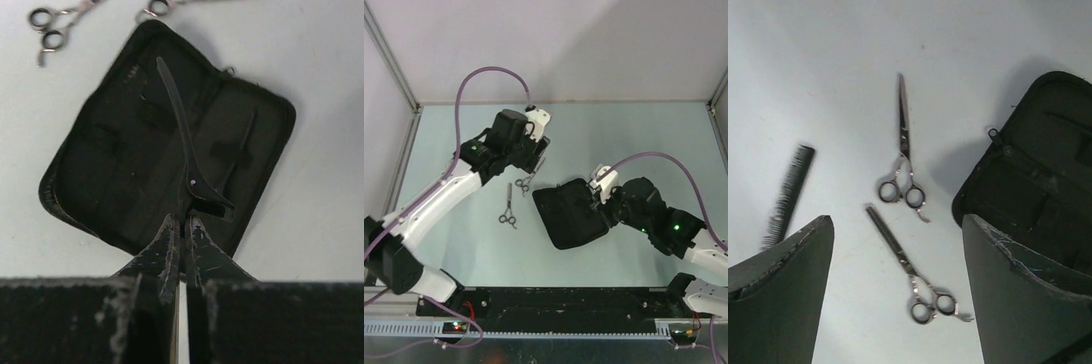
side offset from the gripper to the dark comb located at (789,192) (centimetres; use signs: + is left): 13.2
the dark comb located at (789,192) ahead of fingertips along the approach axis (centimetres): 16.5
